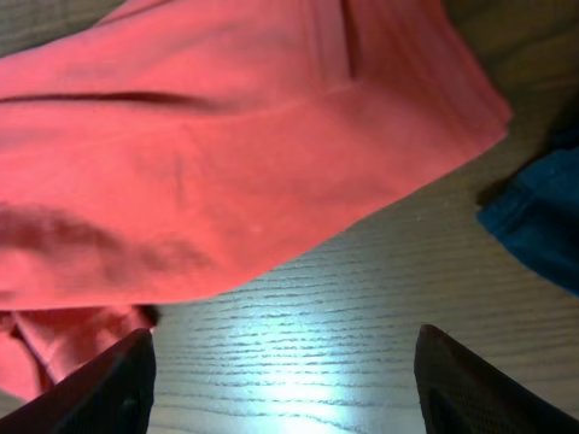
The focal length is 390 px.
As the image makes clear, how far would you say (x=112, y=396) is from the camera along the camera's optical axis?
0.072 metres

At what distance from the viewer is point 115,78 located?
22.5 cm

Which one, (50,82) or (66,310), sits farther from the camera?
(66,310)

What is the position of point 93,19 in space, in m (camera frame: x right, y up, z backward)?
(-0.116, 0.116, -0.226)

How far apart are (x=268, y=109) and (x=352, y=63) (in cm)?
5.0

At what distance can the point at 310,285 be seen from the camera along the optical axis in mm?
222

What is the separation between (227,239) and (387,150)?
102mm

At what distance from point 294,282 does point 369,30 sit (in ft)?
0.457

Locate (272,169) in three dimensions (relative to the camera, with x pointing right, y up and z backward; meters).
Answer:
(-0.010, 0.026, -0.217)

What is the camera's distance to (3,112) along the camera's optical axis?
23.6 centimetres

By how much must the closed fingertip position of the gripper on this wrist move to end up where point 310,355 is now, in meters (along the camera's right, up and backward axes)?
(0.014, -0.046, -0.132)

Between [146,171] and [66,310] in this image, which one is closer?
[146,171]

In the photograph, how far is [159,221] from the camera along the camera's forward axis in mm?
234

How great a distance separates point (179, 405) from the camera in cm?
24.8

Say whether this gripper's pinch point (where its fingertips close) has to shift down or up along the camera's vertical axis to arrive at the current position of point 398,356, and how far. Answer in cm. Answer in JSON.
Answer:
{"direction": "down", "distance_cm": 4.3}

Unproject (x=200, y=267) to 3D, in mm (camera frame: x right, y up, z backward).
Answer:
(-53, -30, -234)

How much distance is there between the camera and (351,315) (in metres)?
0.220

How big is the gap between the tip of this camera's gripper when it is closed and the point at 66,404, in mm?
48

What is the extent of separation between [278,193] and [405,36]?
10.3cm

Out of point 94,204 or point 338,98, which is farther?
point 94,204

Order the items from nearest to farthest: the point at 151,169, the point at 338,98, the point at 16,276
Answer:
the point at 338,98, the point at 151,169, the point at 16,276

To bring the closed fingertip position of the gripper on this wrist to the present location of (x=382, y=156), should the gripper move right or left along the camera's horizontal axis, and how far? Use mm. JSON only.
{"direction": "right", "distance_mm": 51}

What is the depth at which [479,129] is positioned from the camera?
0.638 ft

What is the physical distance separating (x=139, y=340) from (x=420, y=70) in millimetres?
179

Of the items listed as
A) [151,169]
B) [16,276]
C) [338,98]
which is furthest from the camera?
[16,276]

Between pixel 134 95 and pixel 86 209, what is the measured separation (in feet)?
0.255

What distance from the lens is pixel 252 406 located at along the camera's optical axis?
0.239 metres
